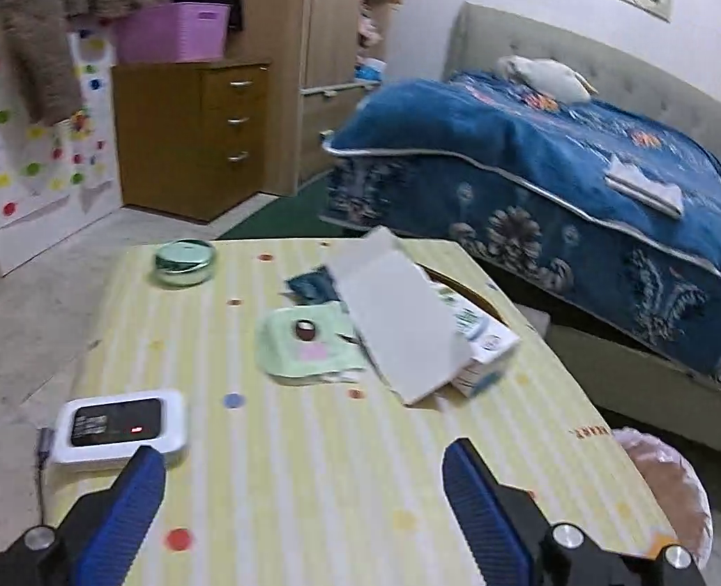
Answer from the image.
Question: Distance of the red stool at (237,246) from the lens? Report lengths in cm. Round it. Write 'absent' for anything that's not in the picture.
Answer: absent

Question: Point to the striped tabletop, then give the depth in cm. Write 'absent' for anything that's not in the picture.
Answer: (305,541), 22 centimeters

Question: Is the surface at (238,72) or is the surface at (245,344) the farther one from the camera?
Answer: The surface at (238,72)

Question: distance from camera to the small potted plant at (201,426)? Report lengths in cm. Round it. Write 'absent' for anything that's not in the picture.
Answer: absent

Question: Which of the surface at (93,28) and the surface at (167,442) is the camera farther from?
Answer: The surface at (93,28)

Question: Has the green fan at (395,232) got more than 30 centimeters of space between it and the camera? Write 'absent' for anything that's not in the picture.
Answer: absent

